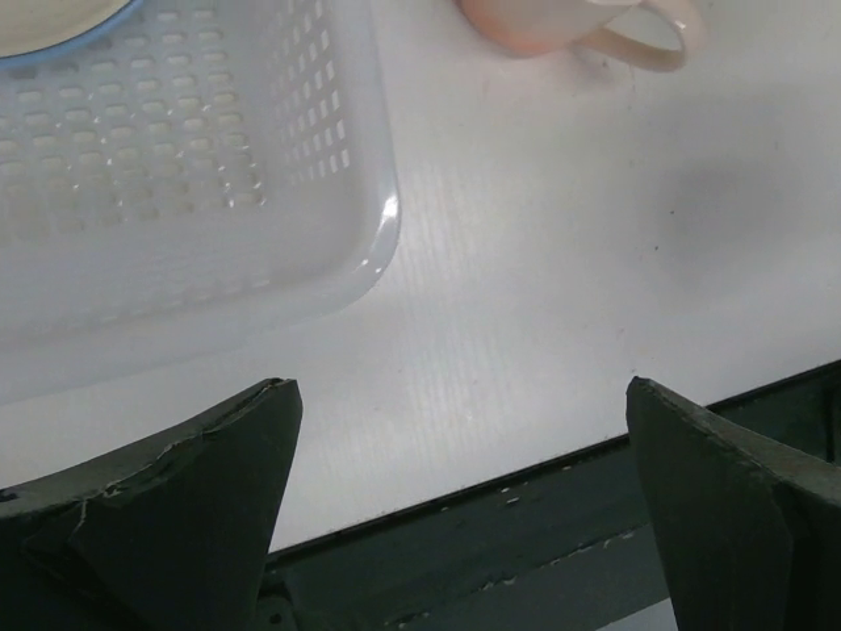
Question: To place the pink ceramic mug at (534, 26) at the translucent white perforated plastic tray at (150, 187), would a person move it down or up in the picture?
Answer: down

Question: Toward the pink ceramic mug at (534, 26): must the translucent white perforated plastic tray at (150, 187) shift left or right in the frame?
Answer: right

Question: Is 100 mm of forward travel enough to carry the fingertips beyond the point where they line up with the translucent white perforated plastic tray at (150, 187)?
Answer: nope

